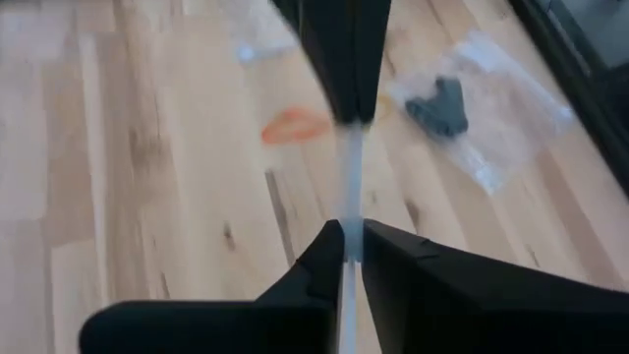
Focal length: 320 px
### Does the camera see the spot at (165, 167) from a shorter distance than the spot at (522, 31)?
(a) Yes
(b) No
a

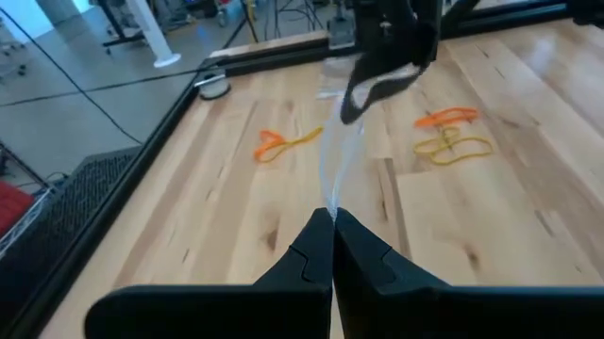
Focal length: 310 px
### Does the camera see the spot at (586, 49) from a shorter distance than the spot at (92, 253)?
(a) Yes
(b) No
b

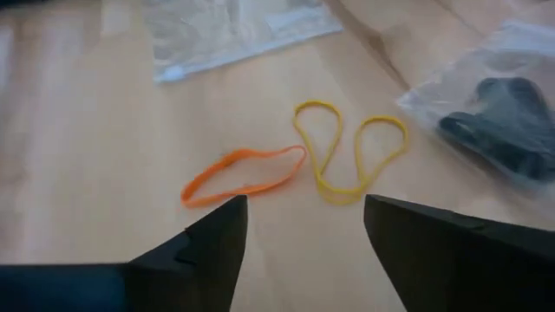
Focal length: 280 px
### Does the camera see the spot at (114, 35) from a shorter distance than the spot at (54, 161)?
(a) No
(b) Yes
a

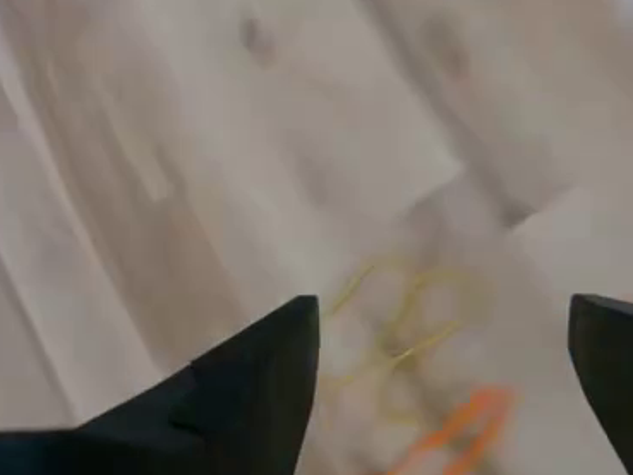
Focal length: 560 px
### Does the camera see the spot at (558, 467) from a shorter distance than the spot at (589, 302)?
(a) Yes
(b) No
b

